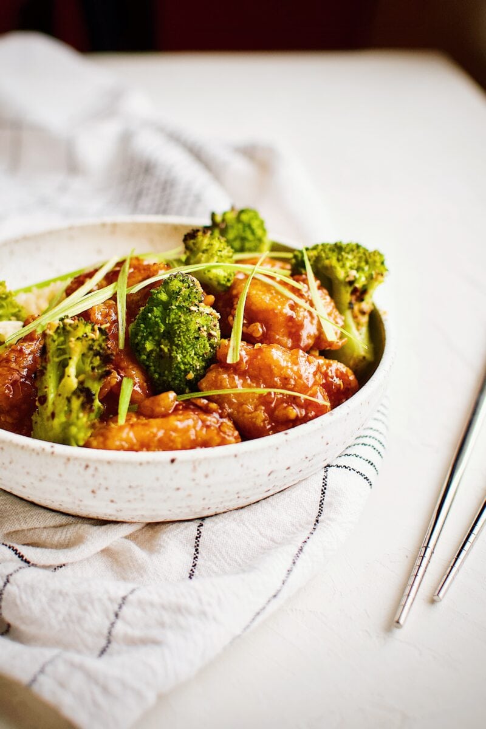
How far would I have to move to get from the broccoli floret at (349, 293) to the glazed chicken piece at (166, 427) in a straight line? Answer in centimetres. 12.2
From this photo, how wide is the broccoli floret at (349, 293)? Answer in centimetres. 4.2
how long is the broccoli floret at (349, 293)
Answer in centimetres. 6.2
